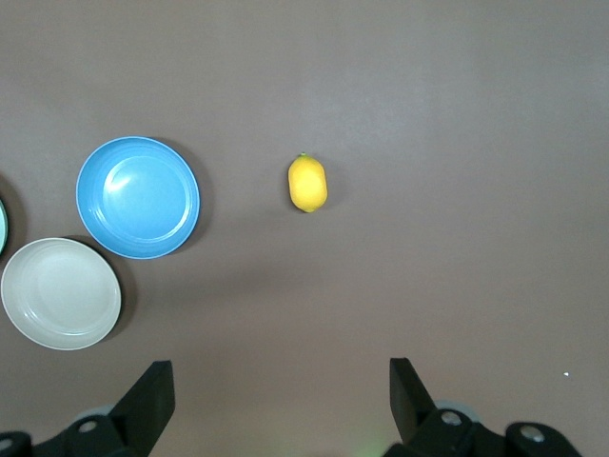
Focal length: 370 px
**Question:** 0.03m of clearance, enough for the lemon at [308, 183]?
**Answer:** No.

